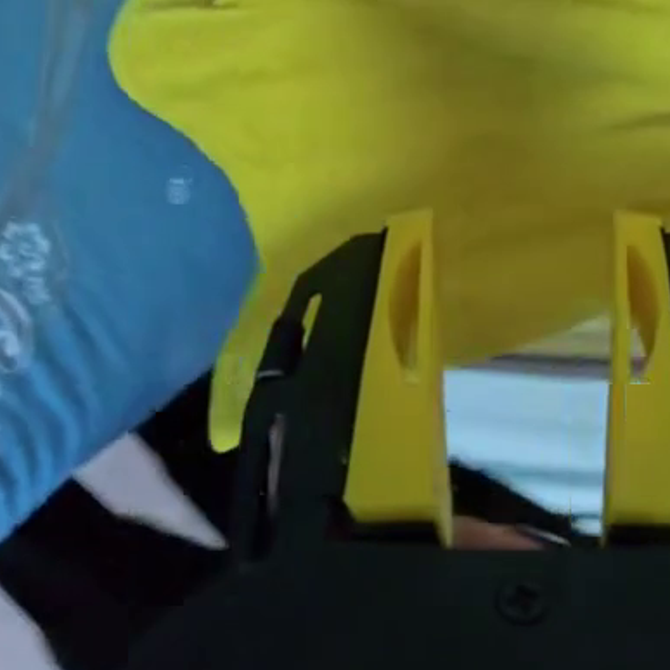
Q: Range to point (x=489, y=637)? Reply in plain English.
A: Looks like 1.9 inches.
Q: Range to point (x=331, y=523)? Reply in plain English.
A: Looks like 2.8 inches.
Q: Range to point (x=248, y=610)? Reply in plain English.
A: Looks like 2.4 inches.
Q: Range to point (x=636, y=625)? Reply in plain English.
A: Looks like 1.7 inches.
Q: Range to point (x=657, y=513)? Reply in plain English.
A: Looks like 2.2 inches.
Q: Range to point (x=395, y=515)? Reply in plain English.
A: Looks like 2.8 inches.
Q: Find the distance between point (x=658, y=418) and the camera. Reply in plain English.
A: 2.5 inches or so.
